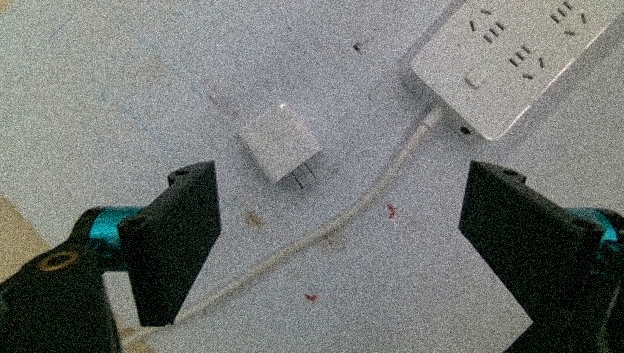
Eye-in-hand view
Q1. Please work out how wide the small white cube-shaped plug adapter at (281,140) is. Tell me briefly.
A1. roughly 4.6 centimeters

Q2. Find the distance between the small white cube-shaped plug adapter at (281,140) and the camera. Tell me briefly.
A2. 24.4 centimeters or so.

